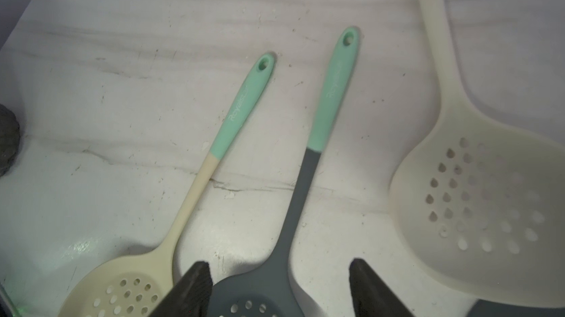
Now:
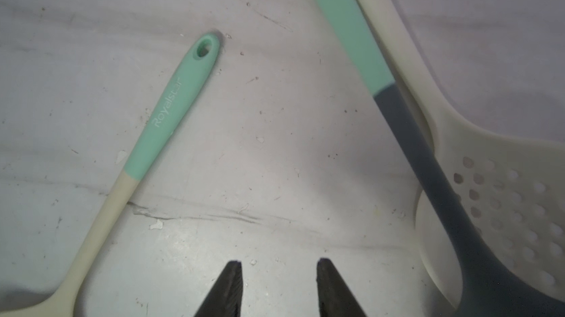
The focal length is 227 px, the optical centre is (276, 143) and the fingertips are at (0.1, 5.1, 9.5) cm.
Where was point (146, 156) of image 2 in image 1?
[224, 143]
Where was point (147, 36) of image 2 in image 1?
[223, 61]
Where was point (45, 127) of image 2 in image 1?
[156, 128]
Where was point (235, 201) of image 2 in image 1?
[288, 176]
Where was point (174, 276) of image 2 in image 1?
[243, 235]
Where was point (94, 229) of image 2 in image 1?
[189, 196]
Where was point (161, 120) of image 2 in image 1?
[235, 116]
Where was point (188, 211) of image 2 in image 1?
[253, 184]
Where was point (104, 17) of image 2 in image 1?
[195, 51]
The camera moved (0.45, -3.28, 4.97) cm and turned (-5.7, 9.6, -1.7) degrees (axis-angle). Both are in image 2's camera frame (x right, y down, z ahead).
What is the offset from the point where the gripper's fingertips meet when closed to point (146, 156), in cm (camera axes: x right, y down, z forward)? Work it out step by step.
In image 1: (224, 143)
Lens distortion: small
With the camera's turn undone = (224, 143) rotated by (5.7, -9.6, 1.7) degrees = (182, 117)
Parallax in y = 117 − 156 = -39 px
Pixels from centre = 117 − 143 = -26 px
Depth = (focal length × move down − pixels from centre × move ahead) ÷ parallax = (227 × (-3.28) − (-26) × 4.97) ÷ (-39) = (-744.56 − (-129.22)) ÷ (-39) = -615.34 ÷ (-39) = 15.8 cm
Right of the camera = (x − centre x) × depth ÷ focal length = (146 − 276) × 15.8 ÷ 227 = -9.0 cm
Down from the camera = (y − centre y) × depth ÷ focal length = (156 − 143) × 15.8 ÷ 227 = 0.9 cm
From the fingertips = (right, down, depth) − fingertips = (-9.0, 0.9, 15.8) − (0.1, 5.1, 9.5) = (-9.1, -4.2, 6.3) cm
Between the fingers? no
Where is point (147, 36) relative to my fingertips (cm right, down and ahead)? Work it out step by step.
In image 1: (223, 61)
Lens distortion: small
With the camera's turn undone = (223, 61) rotated by (5.7, -9.6, 1.7) degrees = (181, 26)
Parallax in x = 181 − 147 = 34 px
Pixels from centre = 181 − 276 = -95 px
Depth = (focal length × move right − pixels from centre × move ahead) ÷ parallax = (227 × 0.45 − (-95) × 4.97) ÷ 34 = (102.15 − (-472.15)) ÷ 34 = 574.3 ÷ 34 = 16.9 cm
Right of the camera ≈ -9.7 cm
Down from the camera ≈ -7.4 cm
From the fingertips = (right, down, depth) − fingertips = (-9.7, -7.4, 16.9) − (0.1, 5.1, 9.5) = (-9.8, -12.5, 7.4) cm
Between the fingers? no
